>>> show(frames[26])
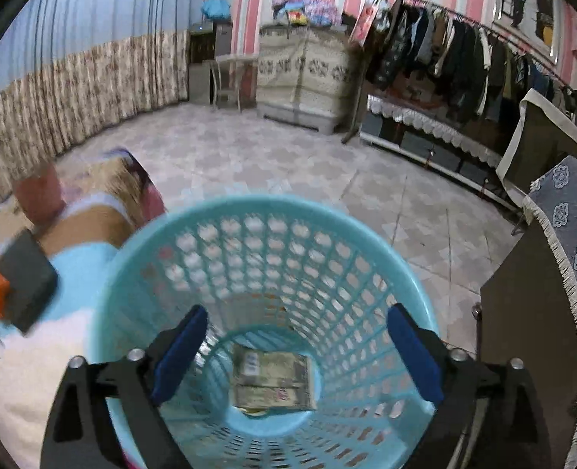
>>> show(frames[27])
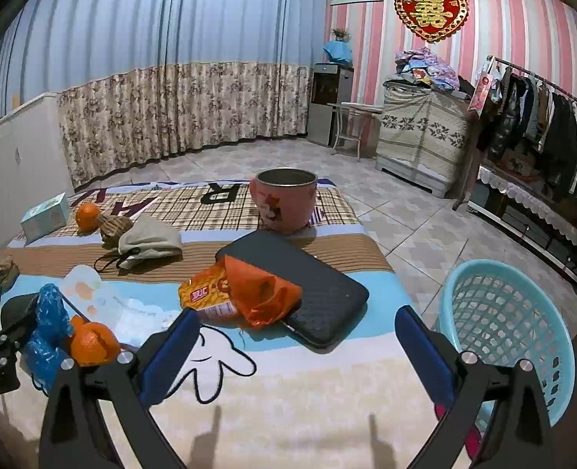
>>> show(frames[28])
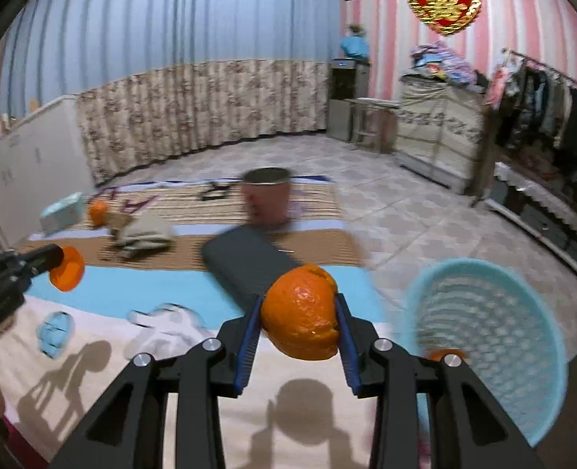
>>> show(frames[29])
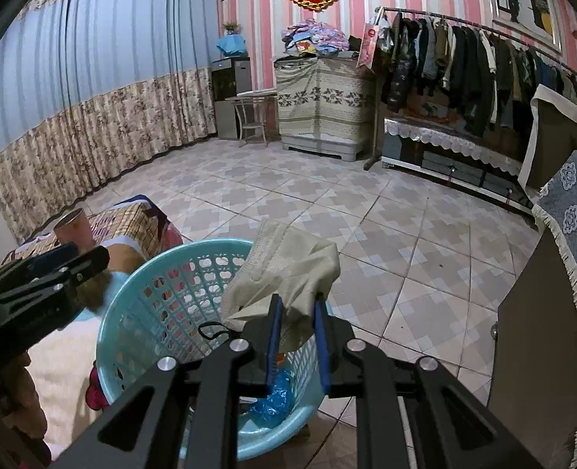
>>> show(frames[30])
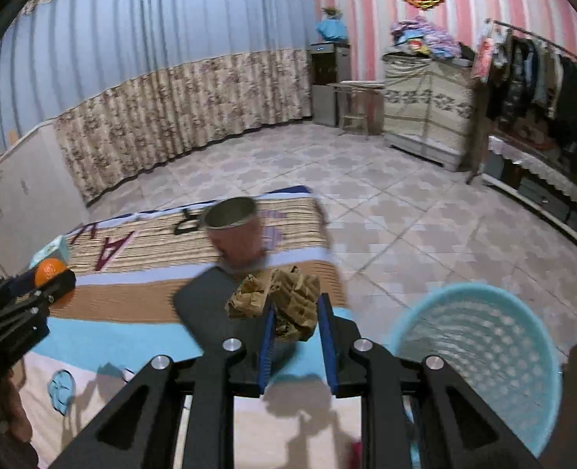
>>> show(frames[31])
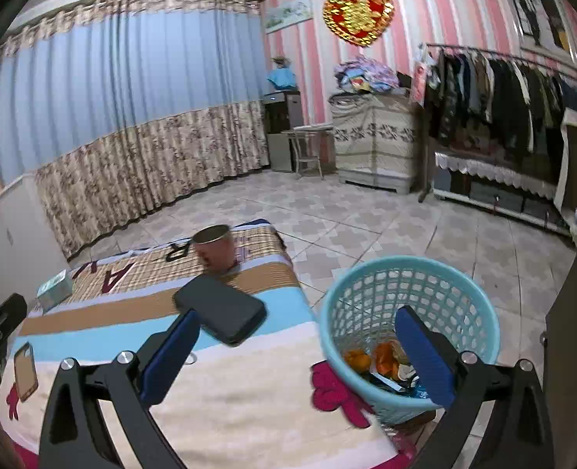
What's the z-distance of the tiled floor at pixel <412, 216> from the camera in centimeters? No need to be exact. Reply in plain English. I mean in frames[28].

Seen from the camera, the tiled floor at pixel <412, 216> lies at a depth of 131 cm.

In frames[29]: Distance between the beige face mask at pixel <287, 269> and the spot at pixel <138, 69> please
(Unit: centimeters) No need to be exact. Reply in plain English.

Measured in 3D, the distance from the beige face mask at pixel <287, 269> to the spot at pixel <138, 69> is 288 cm.

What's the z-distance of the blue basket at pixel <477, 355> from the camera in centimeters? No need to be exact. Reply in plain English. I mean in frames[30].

The blue basket at pixel <477, 355> is at a depth of 24 cm.

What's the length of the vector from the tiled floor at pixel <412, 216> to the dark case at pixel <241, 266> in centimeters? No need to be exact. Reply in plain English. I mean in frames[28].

The 3D distance between the tiled floor at pixel <412, 216> and the dark case at pixel <241, 266> comes to 133 cm.

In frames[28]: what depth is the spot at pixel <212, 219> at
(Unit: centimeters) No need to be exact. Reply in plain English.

The distance from the camera to the spot at pixel <212, 219> comes out to 36 cm.

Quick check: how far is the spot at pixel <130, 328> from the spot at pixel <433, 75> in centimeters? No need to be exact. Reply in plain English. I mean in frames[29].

The spot at pixel <433, 75> lies at a distance from the spot at pixel <130, 328> of about 175 cm.

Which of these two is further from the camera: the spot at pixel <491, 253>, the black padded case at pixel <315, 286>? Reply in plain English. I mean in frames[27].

Of the spot at pixel <491, 253> and the black padded case at pixel <315, 286>, the one with the larger depth is the spot at pixel <491, 253>.

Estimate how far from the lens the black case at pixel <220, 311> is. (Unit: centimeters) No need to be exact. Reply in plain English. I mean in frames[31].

The black case at pixel <220, 311> appears at a camera distance of 32 cm.

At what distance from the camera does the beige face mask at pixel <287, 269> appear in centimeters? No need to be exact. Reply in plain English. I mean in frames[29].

The scene depth at the beige face mask at pixel <287, 269> is 14 cm.

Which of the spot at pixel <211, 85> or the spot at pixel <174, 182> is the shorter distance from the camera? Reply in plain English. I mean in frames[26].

Comparing the spot at pixel <211, 85> with the spot at pixel <174, 182>, the nearer to the camera is the spot at pixel <174, 182>.

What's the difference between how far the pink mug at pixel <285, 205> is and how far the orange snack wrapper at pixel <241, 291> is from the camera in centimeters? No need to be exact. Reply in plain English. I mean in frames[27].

The extra depth of the pink mug at pixel <285, 205> over the orange snack wrapper at pixel <241, 291> is 9 cm.

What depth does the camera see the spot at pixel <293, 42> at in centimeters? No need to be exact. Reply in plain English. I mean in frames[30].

The distance between the lens and the spot at pixel <293, 42> is 213 cm.

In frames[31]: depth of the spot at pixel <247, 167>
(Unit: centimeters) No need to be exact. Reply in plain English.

The camera is separated from the spot at pixel <247, 167> by 300 cm.

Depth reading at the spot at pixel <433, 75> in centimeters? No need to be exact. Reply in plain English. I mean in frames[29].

The estimated depth of the spot at pixel <433, 75> from the camera is 103 cm.

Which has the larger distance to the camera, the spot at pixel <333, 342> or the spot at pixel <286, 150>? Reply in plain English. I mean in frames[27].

Of the spot at pixel <333, 342> and the spot at pixel <286, 150>, the one sitting further away is the spot at pixel <286, 150>.

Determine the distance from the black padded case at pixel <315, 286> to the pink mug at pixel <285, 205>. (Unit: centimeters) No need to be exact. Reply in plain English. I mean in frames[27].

Taking depth into account, the black padded case at pixel <315, 286> and the pink mug at pixel <285, 205> are 11 cm apart.

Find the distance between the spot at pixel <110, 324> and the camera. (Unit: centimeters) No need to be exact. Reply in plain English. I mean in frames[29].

The z-distance from the camera to the spot at pixel <110, 324> is 20 cm.

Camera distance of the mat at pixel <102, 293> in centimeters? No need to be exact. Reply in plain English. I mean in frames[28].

From the lens, the mat at pixel <102, 293> is about 23 cm away.

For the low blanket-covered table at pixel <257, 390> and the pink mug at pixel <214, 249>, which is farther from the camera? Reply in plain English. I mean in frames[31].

Comparing how far the low blanket-covered table at pixel <257, 390> and the pink mug at pixel <214, 249> are from the camera, the farther is the pink mug.

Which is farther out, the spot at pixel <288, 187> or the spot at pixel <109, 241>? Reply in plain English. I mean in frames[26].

Of the spot at pixel <288, 187> and the spot at pixel <109, 241>, the camera is farther from the spot at pixel <288, 187>.

